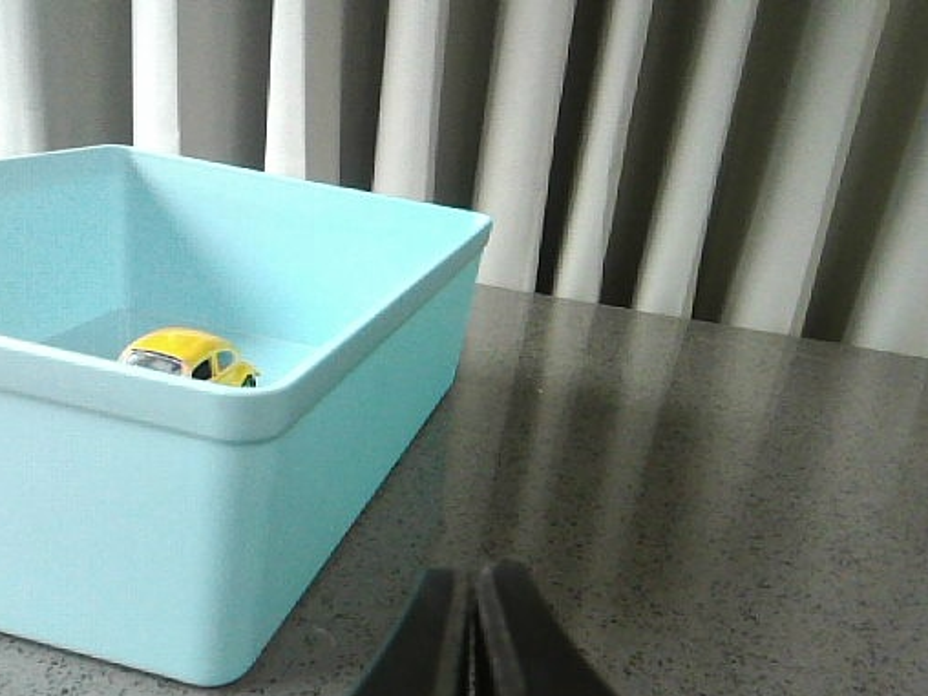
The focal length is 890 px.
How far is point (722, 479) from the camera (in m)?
0.47
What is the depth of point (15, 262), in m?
0.47
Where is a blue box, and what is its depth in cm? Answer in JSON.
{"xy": [126, 530], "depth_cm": 24.7}
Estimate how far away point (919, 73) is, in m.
0.71
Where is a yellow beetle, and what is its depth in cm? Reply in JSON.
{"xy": [190, 357], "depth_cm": 40.3}
